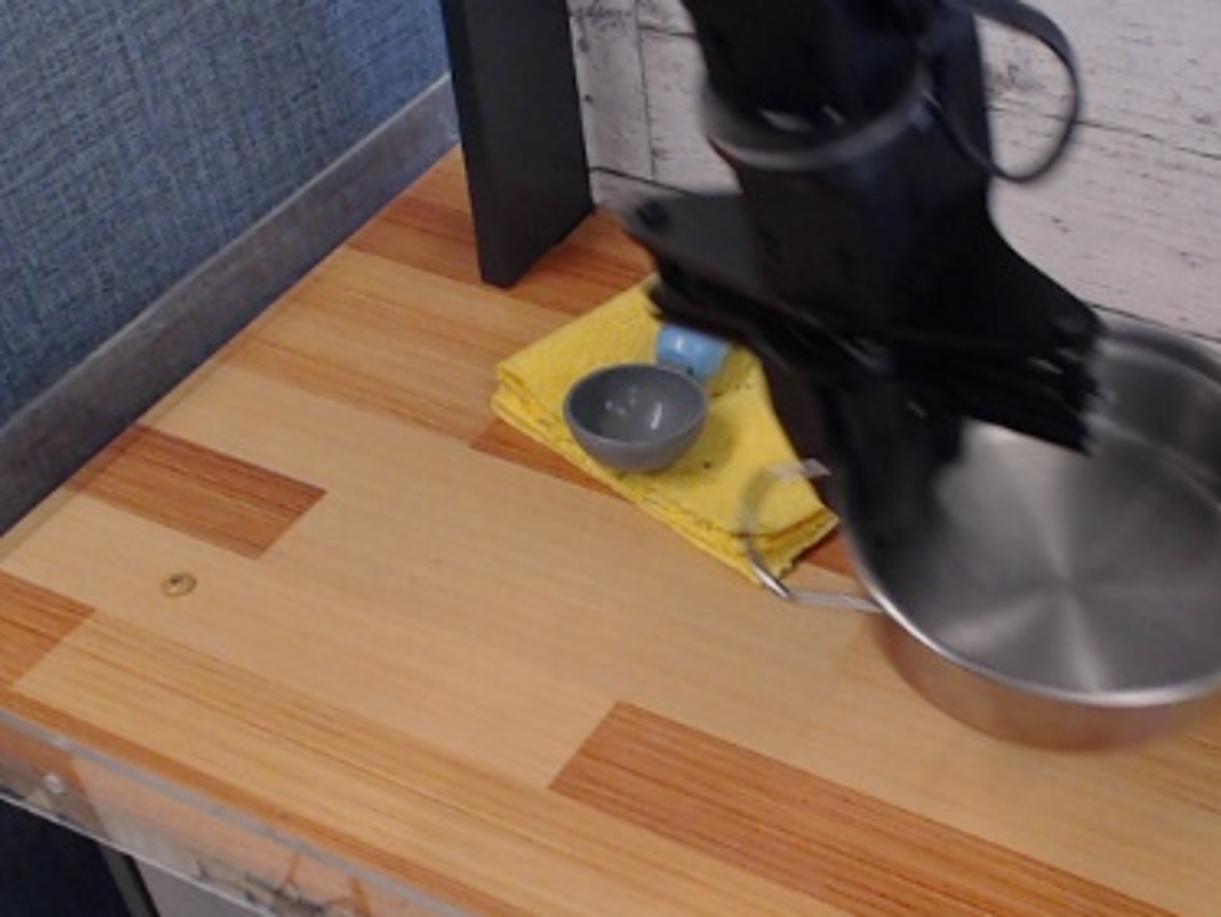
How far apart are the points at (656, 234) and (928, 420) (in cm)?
6.6
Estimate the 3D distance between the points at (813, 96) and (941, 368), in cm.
6.8
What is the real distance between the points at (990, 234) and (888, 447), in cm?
4.6
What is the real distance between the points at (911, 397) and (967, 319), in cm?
2.1
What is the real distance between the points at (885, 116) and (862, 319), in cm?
4.6
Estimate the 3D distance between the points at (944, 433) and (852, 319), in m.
0.035
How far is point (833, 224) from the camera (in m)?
0.353
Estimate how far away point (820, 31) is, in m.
0.318
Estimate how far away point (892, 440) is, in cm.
39.1
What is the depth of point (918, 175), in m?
0.360
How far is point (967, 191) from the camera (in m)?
0.380
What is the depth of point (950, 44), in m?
0.355
